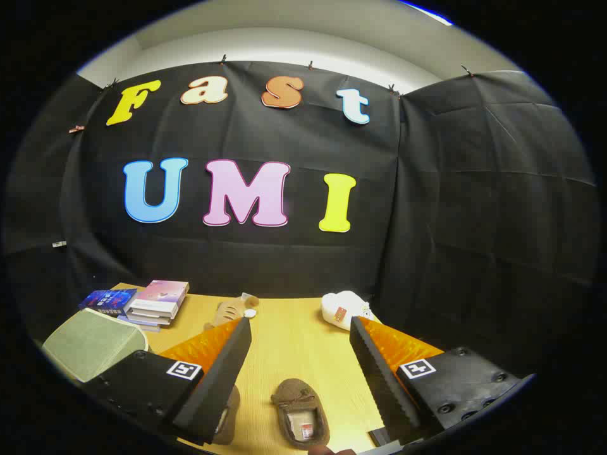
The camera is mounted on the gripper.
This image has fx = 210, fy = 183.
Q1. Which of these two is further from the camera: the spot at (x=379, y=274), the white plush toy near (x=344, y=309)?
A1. the spot at (x=379, y=274)

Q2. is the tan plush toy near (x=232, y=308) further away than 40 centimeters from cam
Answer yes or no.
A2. yes

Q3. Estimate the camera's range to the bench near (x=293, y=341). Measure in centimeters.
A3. approx. 53.2 centimeters

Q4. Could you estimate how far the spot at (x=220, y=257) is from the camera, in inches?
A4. approx. 33.2 inches

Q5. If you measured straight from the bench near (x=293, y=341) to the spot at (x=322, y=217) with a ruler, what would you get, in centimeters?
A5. approx. 60.9 centimeters

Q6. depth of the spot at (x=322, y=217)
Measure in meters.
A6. approx. 0.931 meters

